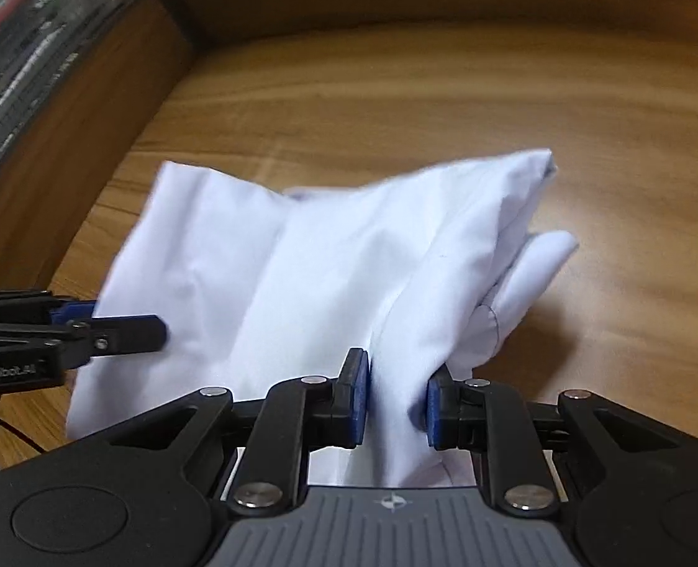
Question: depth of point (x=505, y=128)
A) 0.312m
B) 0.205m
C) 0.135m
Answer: A

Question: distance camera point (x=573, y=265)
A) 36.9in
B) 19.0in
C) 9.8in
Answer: C

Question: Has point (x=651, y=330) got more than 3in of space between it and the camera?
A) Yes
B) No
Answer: A

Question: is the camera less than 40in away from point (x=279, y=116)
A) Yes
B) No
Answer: A

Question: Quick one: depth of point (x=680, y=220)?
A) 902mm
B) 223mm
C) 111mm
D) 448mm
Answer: B

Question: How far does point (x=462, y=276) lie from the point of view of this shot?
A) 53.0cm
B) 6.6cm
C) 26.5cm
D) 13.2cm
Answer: D

